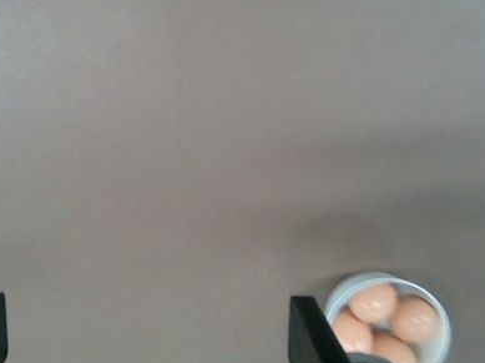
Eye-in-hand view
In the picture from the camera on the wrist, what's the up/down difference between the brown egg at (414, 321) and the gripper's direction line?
16.0 cm down.

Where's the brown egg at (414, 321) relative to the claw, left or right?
Right.

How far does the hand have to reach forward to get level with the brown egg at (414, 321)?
28.3 cm.

